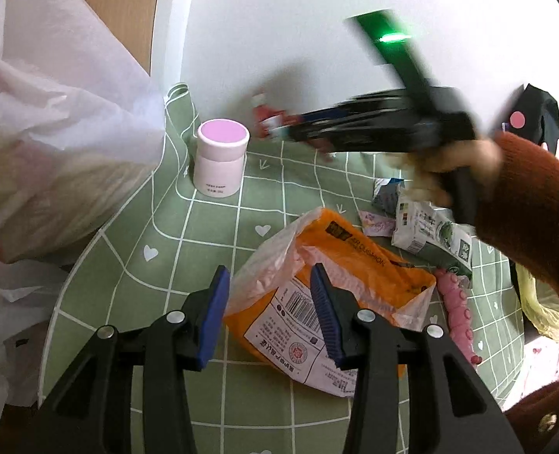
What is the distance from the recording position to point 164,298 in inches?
6.31

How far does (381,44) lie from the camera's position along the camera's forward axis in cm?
11.3

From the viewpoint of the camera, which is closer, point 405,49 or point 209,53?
point 405,49

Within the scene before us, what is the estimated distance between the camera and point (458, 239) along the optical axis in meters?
0.250

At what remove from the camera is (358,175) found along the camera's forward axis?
33.1cm

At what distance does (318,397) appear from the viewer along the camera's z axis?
5.60 inches

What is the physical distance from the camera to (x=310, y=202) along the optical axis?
0.269 meters

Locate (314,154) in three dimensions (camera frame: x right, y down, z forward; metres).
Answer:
(0.049, -0.100, 0.318)

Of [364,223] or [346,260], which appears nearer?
[346,260]

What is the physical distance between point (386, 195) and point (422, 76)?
183 mm

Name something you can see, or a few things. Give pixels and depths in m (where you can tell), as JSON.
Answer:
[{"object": "white plastic trash bag", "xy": [37, 130]}, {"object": "orange plastic mailer bag", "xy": [362, 269], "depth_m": 0.188}]

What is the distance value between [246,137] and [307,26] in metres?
0.158

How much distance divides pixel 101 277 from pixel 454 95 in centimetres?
25.5

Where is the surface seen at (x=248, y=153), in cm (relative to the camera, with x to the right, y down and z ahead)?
(-3.9, -9.2, 28.9)

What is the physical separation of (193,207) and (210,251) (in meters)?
0.052

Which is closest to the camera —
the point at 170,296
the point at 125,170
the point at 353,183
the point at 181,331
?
the point at 181,331

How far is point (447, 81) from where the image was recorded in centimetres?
24.0

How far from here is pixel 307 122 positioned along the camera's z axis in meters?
0.197
